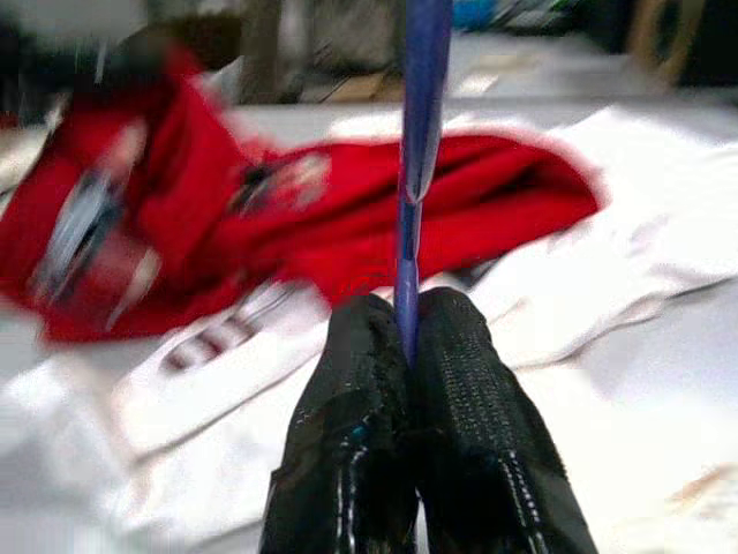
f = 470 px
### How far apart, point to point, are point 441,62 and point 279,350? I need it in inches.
8.2

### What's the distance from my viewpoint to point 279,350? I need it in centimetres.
25.6

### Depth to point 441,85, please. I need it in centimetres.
7.0

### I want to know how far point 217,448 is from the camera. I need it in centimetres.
21.9

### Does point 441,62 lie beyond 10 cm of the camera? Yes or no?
no

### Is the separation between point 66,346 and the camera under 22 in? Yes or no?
yes

